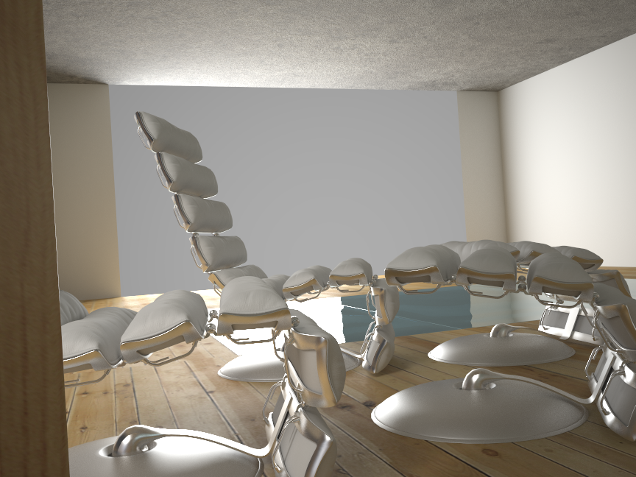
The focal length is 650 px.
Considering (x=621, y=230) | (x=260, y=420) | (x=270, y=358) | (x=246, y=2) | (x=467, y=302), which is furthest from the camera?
(x=621, y=230)

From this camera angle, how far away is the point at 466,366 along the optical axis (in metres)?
2.29

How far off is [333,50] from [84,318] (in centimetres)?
580

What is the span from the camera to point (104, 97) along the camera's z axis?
7527mm

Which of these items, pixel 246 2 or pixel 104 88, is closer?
pixel 246 2

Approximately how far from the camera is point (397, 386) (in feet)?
6.73

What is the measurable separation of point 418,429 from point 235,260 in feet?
4.12

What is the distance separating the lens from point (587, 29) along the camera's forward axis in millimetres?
6503

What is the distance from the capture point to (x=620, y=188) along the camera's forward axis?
7.08 m

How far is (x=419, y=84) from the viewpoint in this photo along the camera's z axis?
8438mm

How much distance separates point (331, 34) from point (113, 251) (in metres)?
3.48

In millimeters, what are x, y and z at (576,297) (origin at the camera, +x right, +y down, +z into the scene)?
(571, 131, 1429)

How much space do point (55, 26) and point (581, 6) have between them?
4618mm

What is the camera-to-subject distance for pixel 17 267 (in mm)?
633

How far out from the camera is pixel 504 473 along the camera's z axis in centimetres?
125

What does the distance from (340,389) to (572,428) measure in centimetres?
66

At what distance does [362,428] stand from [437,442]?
216mm

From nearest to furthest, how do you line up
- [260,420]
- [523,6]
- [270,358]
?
[260,420]
[270,358]
[523,6]

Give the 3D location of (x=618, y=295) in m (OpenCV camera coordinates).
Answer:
(0.69, 0.13, 1.49)

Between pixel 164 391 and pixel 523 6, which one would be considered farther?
pixel 523 6

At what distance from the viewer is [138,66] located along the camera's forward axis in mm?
6904

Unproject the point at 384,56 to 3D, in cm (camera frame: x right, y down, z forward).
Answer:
(72, -198, 705)

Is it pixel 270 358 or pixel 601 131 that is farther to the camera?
pixel 601 131
